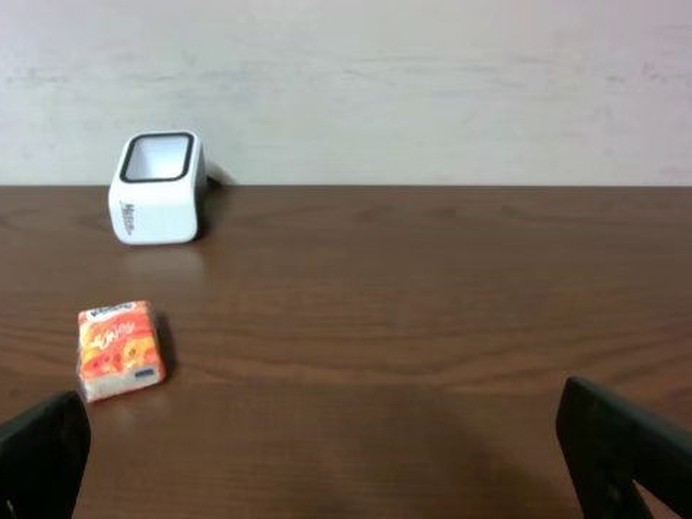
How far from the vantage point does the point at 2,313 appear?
0.382 m

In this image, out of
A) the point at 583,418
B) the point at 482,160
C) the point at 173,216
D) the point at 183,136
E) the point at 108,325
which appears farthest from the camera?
the point at 482,160

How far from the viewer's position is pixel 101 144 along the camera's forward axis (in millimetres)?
587

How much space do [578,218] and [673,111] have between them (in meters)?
0.172

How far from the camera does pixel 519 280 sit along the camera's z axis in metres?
0.429

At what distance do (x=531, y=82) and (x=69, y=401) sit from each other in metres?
0.570

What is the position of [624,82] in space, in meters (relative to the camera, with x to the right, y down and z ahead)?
(0.310, -0.197, 0.540)

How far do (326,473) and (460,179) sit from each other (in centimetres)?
43.6

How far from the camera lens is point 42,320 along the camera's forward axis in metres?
0.373

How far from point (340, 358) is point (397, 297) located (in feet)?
0.293

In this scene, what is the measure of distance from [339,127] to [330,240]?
161 mm

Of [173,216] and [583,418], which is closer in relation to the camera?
[583,418]

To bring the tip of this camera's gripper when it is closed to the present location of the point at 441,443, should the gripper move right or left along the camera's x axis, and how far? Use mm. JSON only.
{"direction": "right", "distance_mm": 63}

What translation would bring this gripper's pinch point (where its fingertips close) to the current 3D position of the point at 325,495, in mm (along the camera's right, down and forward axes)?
(-5, 93, 158)

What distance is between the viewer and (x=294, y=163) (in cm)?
59.6

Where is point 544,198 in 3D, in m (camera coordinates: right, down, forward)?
(0.236, -0.074, 0.577)

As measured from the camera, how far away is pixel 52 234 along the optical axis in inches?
19.69

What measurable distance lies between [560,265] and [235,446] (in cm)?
33.2

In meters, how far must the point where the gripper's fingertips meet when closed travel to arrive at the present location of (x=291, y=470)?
0.192

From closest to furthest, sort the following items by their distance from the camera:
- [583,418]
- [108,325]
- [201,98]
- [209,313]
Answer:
[583,418] → [108,325] → [209,313] → [201,98]

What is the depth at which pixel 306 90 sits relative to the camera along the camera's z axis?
54.6cm

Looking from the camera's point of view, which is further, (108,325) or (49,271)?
(49,271)

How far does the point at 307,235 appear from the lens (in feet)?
1.640

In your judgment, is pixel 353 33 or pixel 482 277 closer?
pixel 482 277

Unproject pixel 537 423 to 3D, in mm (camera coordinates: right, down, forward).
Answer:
(117, 101, 296)

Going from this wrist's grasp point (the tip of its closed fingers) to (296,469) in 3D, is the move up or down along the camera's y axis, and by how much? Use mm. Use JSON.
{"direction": "down", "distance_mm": 85}

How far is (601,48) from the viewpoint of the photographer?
0.520m
